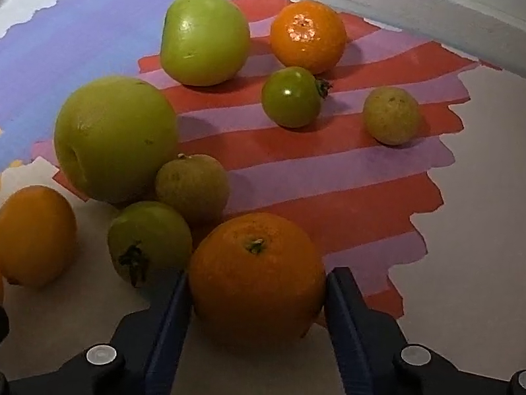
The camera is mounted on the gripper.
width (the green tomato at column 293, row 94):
0.028 m
